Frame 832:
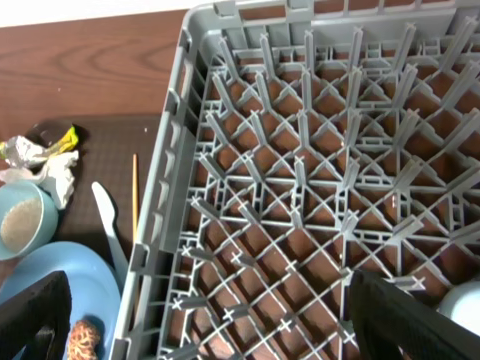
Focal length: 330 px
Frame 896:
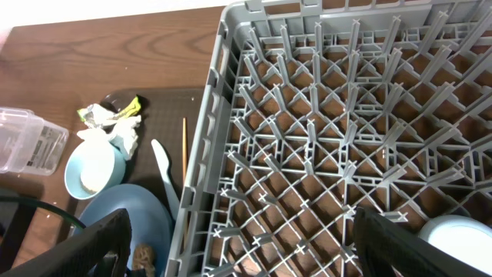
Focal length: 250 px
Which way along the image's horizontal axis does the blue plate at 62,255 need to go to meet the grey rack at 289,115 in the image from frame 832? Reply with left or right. right
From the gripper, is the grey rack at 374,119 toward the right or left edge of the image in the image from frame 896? right
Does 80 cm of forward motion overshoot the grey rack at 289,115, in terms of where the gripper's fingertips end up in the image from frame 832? yes
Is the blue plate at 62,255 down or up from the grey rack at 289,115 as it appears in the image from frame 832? down
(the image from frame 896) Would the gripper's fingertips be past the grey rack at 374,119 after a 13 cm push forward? no
